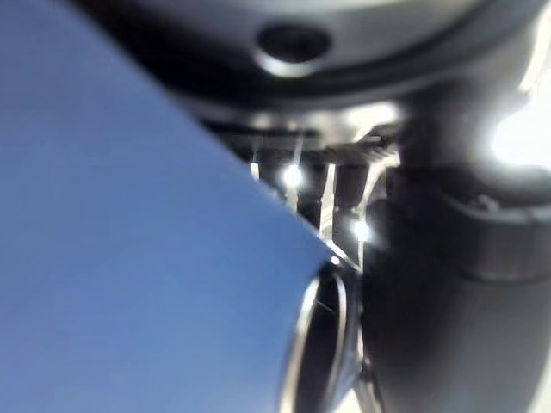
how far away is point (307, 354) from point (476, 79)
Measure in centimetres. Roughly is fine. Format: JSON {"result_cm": 5}
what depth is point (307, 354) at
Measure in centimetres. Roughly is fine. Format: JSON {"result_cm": 5}
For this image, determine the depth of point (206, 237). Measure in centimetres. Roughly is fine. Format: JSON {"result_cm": 3}
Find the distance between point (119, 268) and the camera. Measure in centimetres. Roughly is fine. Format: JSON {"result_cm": 5}
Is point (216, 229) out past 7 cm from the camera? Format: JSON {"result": false}
